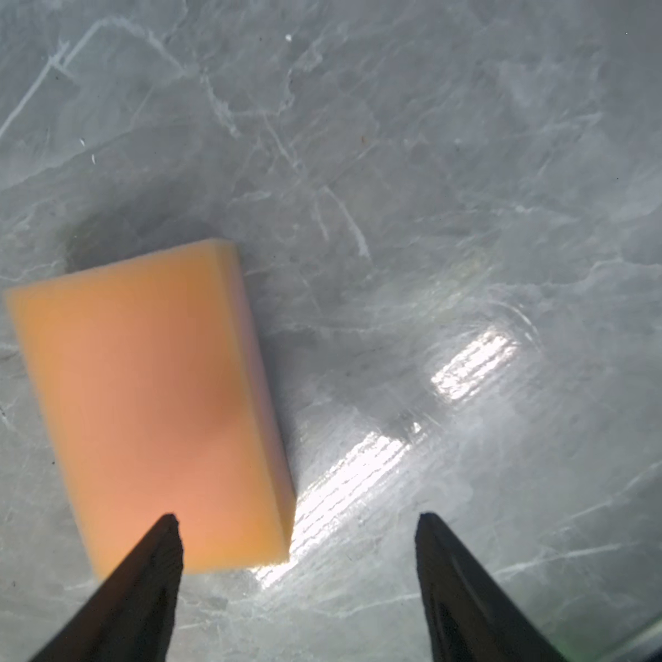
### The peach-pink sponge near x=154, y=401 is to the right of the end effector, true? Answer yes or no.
No

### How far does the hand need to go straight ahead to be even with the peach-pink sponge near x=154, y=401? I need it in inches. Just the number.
1.3

